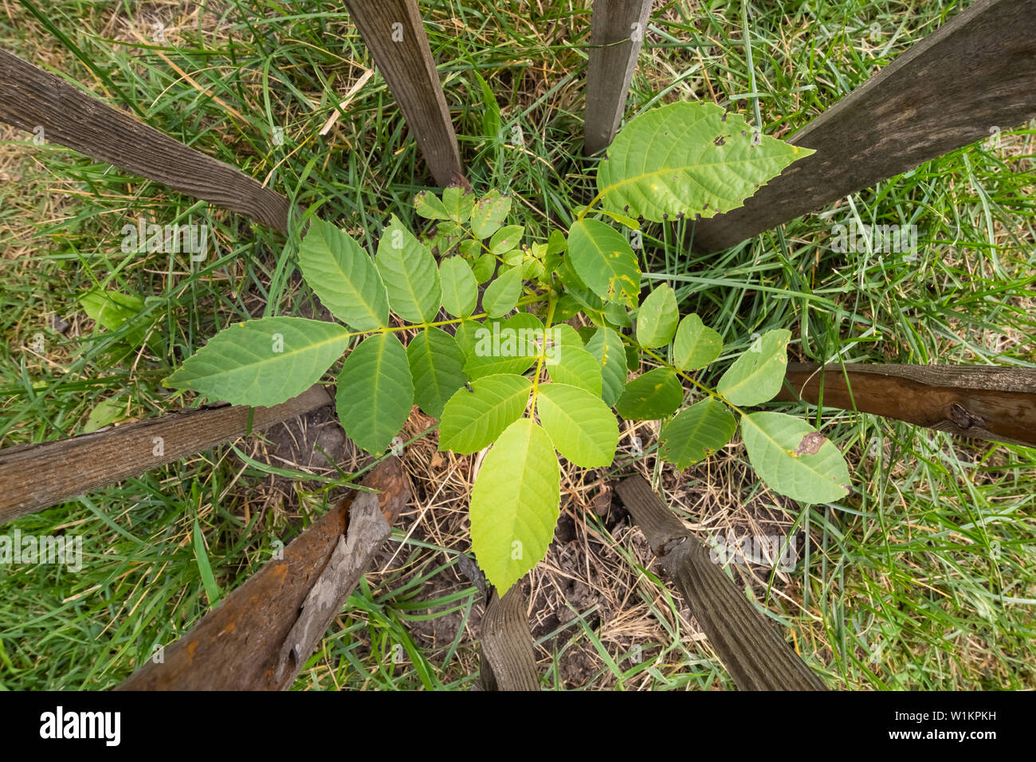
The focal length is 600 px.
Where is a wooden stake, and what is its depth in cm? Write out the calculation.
Location: (283, 600)
Opposite edges: (119, 689), (407, 489)
Size in pixels = sqrt((407 - 119)^2 + (689 - 489)^2) = 351 px
Actual size ≈ 32.0 cm
Depth = focal length * actual size / size in pixels = 600 * 32.0 / 351 = 54.7 cm
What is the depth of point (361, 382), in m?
0.544
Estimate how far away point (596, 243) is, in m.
0.566
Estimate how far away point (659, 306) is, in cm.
64.3
